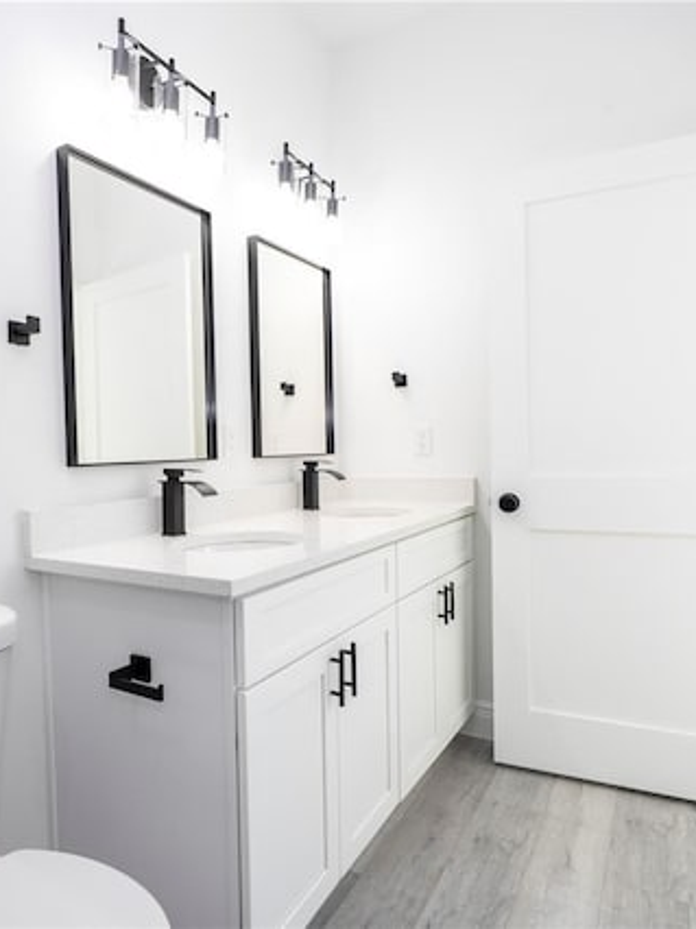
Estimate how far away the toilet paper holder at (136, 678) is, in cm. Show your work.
Edge pixels: (107, 684), (162, 684)
True size ≈ 10.5 cm
Apparent size = 162 − 107 = 55 px
Focal length ≈ 670 px
Depth = focal length × true size / apparent size = 670 × 10.5 / 55 = 127.9 cm
